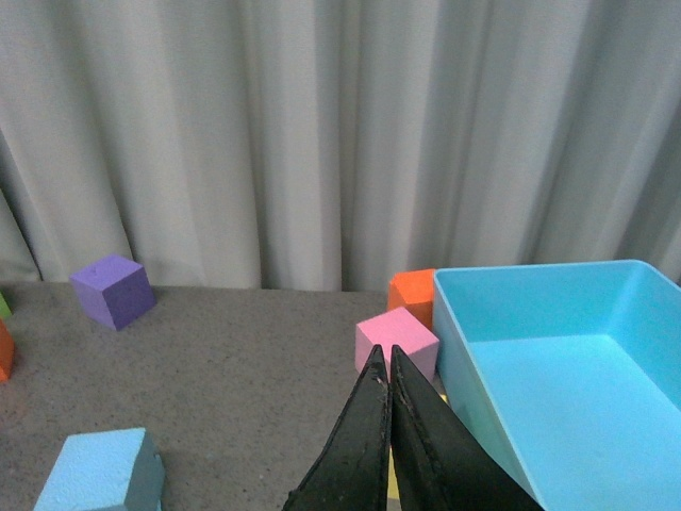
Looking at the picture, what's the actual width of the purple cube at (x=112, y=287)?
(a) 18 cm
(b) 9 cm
(b) 9 cm
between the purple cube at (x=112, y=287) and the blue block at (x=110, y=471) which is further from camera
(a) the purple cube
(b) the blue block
(a) the purple cube
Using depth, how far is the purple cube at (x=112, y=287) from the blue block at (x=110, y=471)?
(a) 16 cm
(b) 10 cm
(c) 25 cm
(c) 25 cm
